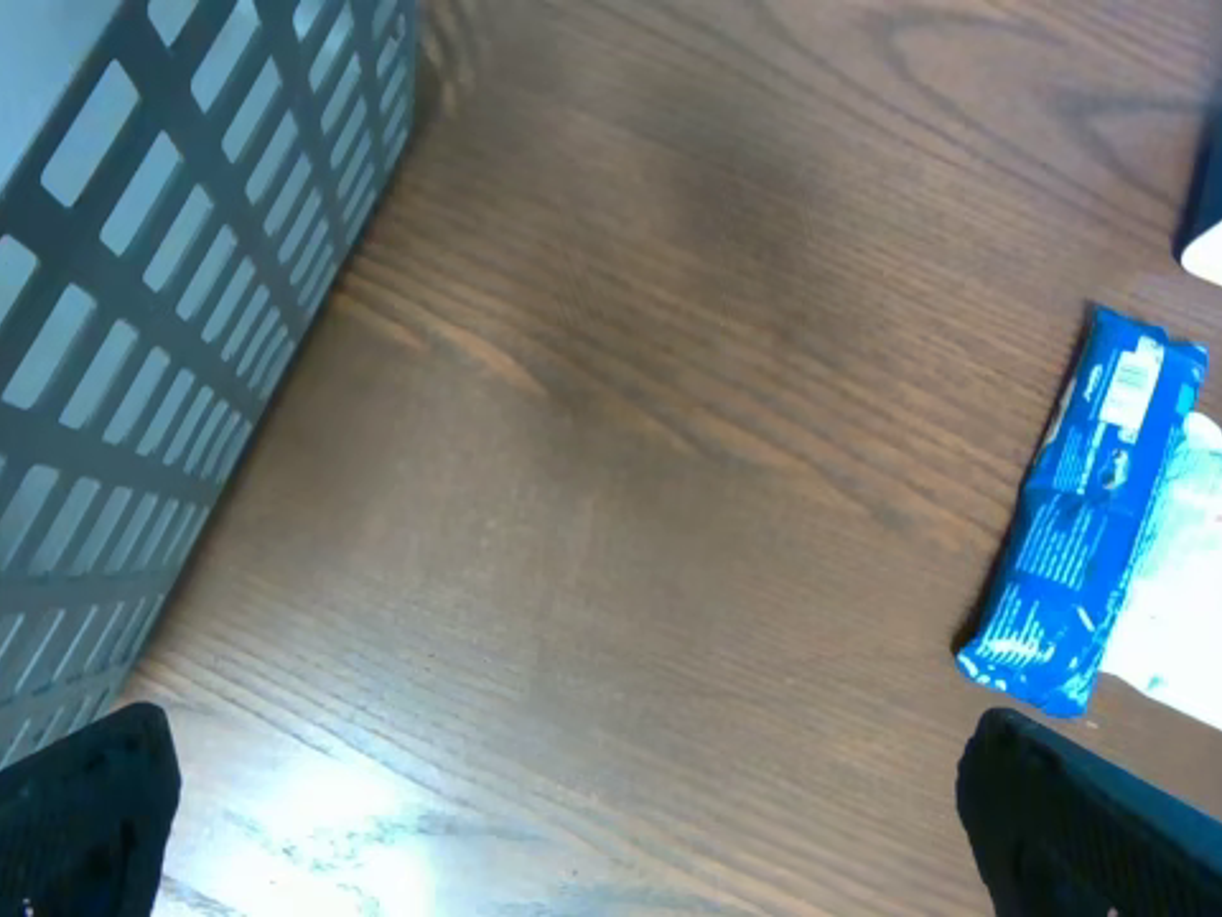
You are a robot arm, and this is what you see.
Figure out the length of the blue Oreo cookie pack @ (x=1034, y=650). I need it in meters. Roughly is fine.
Around 0.18 meters
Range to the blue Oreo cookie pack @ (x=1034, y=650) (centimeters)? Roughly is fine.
Around 36 centimeters
